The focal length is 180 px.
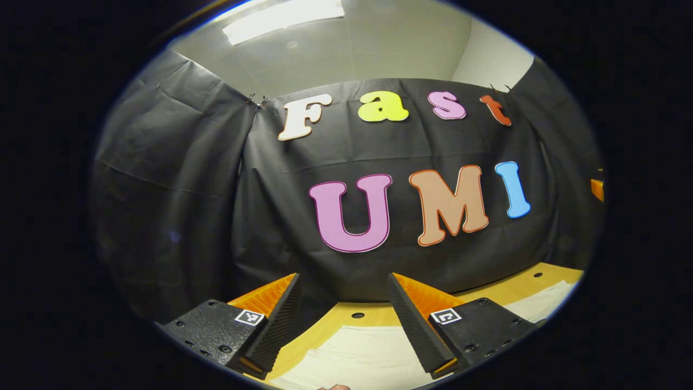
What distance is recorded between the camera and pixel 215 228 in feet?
1.828

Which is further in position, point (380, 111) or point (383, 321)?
point (380, 111)

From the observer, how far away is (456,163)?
54.3 cm

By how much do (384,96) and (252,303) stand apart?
0.924 metres

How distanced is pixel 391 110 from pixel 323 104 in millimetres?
344

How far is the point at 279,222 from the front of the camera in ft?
2.196

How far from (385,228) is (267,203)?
48.7 centimetres

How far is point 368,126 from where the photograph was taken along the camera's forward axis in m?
0.653

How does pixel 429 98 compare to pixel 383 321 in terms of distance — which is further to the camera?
pixel 429 98

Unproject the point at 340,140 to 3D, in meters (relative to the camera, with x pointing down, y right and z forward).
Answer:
(-0.265, -0.024, 0.666)

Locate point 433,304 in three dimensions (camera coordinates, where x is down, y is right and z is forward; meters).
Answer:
(0.072, 0.052, 0.075)

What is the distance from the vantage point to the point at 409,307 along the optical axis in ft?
0.248

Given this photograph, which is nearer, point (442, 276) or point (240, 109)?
point (442, 276)

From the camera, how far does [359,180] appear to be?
1.935 feet

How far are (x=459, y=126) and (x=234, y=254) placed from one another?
4.000 ft

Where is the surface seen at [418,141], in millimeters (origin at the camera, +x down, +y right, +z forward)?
(-247, 280, 594)

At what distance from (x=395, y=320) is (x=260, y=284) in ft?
1.997

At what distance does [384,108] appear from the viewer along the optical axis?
67.2 cm

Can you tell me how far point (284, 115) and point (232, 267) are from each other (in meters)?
0.890

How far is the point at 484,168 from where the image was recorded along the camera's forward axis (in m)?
0.529

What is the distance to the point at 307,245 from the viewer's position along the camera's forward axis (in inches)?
24.75
